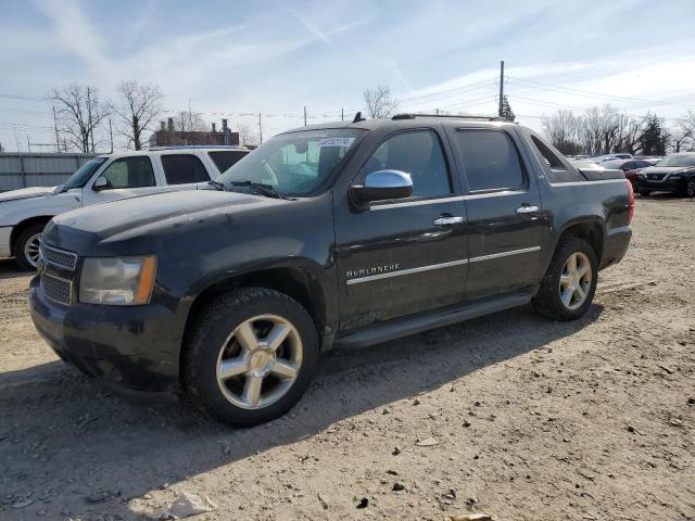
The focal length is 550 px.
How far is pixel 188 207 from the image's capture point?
3.27 m

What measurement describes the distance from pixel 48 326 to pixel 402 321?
2.23 m

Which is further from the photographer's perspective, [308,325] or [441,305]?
[441,305]

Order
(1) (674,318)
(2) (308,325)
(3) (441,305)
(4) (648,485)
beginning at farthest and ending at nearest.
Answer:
(1) (674,318) → (3) (441,305) → (2) (308,325) → (4) (648,485)

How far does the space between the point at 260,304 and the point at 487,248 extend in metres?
1.97

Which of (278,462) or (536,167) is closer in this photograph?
(278,462)

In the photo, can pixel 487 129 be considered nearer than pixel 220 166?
Yes

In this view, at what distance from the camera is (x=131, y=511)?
2479 mm

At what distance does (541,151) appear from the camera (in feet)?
16.2

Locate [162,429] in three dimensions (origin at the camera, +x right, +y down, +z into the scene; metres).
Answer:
(-1.09, 1.00, 3.24)

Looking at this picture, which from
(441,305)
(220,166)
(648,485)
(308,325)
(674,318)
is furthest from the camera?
(220,166)

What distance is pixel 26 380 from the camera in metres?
3.86

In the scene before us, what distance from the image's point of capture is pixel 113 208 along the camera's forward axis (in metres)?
3.49

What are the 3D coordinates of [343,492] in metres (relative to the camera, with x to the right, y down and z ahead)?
(-0.02, 1.11, 2.62)

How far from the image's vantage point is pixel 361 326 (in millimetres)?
3709

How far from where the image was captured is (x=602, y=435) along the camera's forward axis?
3.12 metres

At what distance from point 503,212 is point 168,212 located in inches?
101

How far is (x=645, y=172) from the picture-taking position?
73.3 ft

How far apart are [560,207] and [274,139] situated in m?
2.56

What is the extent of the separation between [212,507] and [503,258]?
289 cm

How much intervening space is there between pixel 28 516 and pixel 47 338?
3.49 ft

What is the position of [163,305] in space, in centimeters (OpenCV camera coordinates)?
(-96, 24, 286)

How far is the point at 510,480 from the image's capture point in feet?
8.87
